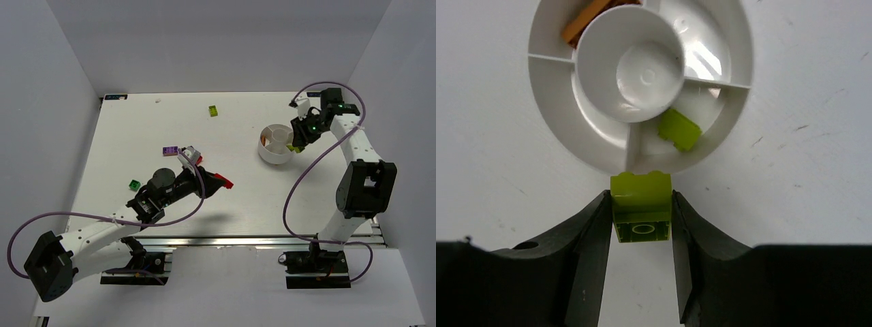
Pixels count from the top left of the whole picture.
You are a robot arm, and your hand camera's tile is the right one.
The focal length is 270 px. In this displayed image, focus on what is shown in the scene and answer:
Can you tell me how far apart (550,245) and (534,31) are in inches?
6.08

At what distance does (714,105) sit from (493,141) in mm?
241

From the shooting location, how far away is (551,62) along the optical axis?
0.193 m

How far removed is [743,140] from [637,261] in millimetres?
183

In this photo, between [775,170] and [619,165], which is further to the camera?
[775,170]

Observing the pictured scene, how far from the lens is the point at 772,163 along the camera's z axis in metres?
0.272

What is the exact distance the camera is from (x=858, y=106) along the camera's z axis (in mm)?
249

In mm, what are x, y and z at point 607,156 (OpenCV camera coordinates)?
(-36, -8, 210)

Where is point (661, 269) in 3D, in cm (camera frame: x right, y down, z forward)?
(0.9, 12.2, 31.7)

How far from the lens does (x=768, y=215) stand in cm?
28.7

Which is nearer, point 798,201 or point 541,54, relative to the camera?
point 541,54

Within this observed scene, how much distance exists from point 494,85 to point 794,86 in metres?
0.302

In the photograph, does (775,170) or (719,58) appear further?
(775,170)

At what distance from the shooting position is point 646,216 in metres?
0.144

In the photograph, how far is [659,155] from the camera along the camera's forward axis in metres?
0.249

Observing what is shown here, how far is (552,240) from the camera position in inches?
3.16

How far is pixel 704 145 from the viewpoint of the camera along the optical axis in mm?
205
